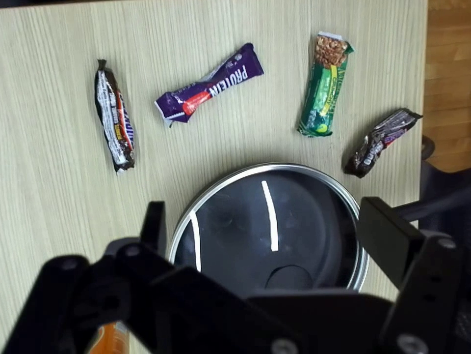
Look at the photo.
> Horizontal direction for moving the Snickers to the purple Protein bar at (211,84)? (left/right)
right
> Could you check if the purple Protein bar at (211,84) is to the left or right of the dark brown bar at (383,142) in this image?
left
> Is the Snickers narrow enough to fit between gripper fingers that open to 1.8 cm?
no
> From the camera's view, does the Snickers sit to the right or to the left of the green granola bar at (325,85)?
left
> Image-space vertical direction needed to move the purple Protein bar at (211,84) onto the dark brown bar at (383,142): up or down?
down
